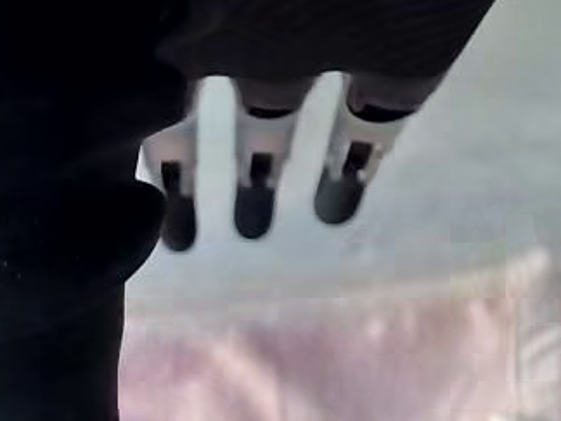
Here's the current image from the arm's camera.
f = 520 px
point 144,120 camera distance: 2.2in.
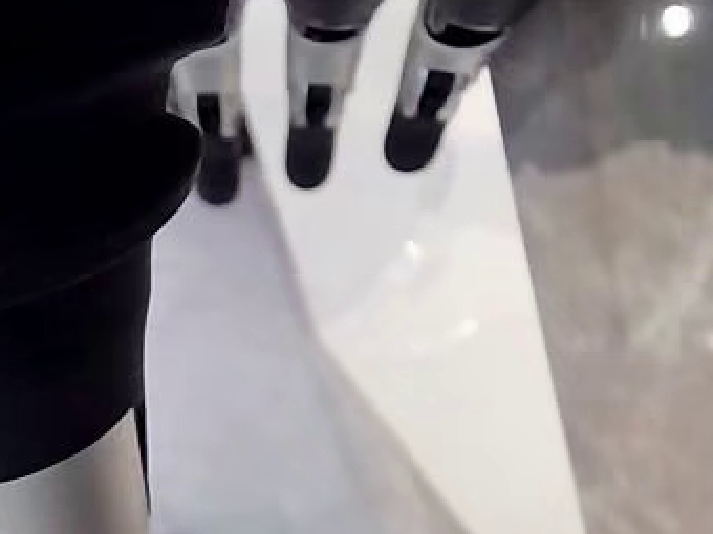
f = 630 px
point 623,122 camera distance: 4.2in.
